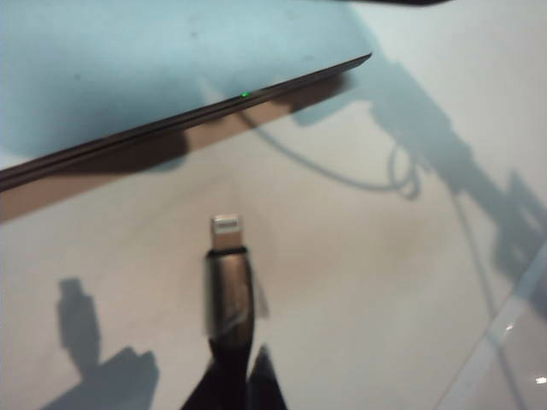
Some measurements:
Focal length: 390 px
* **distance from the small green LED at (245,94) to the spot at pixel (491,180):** 9.2 inches
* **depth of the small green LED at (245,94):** 7.4 inches
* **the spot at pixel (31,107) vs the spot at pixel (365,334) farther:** The spot at pixel (365,334)
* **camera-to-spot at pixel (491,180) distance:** 12.5 inches
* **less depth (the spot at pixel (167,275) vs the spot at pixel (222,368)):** The spot at pixel (222,368)
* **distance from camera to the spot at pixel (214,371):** 3.4 inches
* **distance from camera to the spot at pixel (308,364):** 7.1 inches
